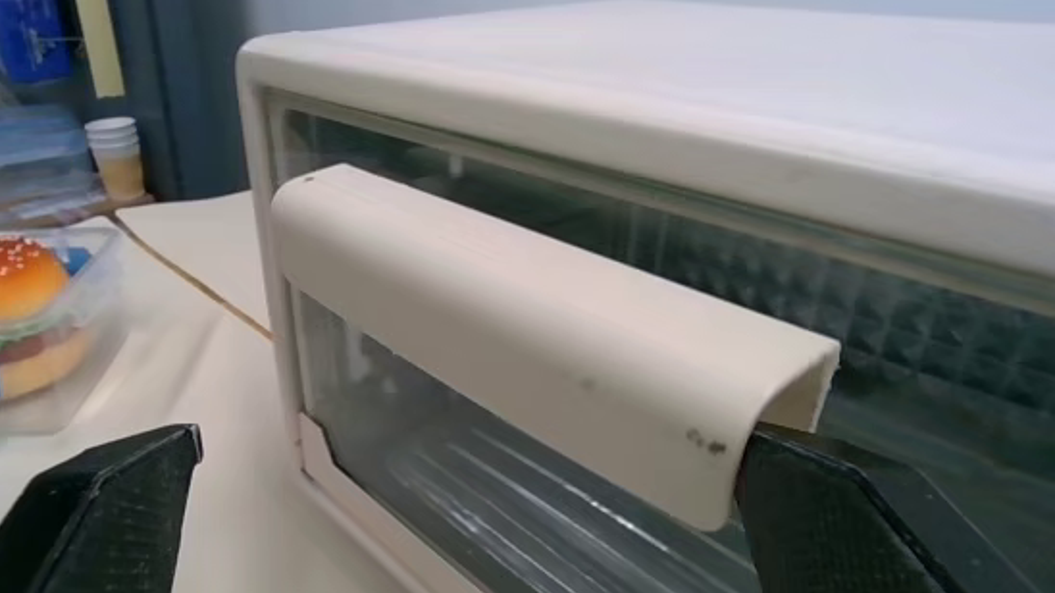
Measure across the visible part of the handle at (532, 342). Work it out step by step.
Actual span ≈ 3.5 cm
Opposite edges: (505, 421), (568, 245)
Apparent span = √((568 - 505)² + (421 - 245)²) = 187 px
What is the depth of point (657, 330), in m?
0.11
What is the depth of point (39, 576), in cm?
6.3
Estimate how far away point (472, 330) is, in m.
0.14
